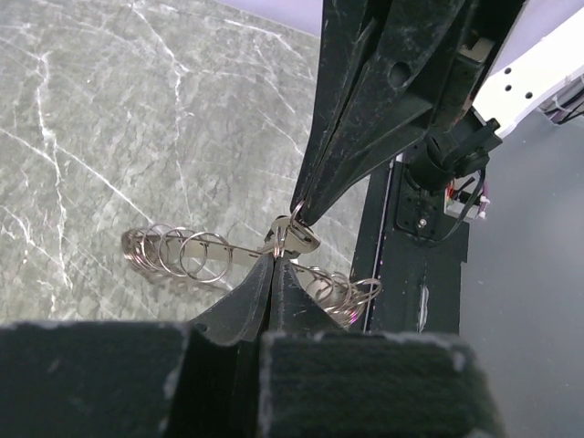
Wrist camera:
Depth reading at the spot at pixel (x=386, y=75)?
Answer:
12.6 cm
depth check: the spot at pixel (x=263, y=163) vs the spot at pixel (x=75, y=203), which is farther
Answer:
The spot at pixel (x=263, y=163)
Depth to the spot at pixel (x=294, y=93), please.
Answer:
57.6 cm
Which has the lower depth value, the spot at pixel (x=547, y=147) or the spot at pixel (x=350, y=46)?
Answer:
The spot at pixel (x=350, y=46)
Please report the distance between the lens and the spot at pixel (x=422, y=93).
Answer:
15.6 cm
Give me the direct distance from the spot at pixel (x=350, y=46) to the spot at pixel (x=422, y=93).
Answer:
4.5 cm
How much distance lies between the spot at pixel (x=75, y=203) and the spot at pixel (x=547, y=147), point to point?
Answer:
75.9 cm
